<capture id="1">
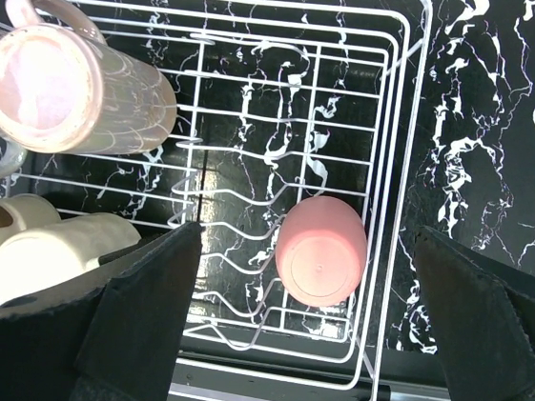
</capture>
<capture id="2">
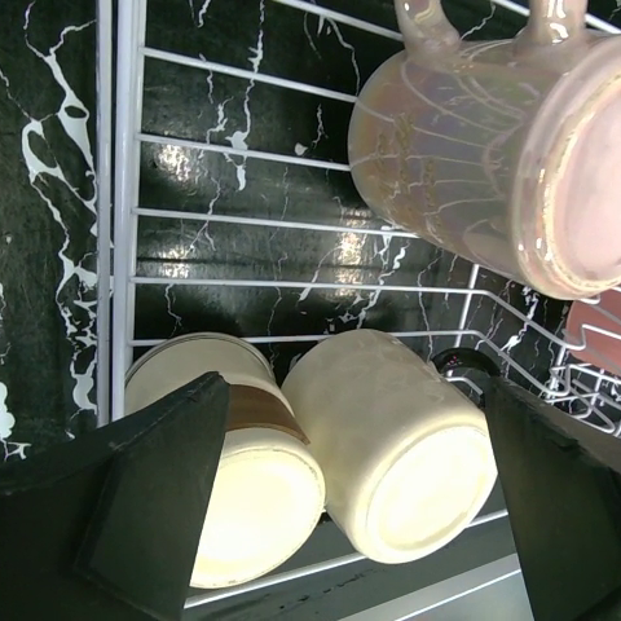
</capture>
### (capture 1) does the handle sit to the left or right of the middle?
left

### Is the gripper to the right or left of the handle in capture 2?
left

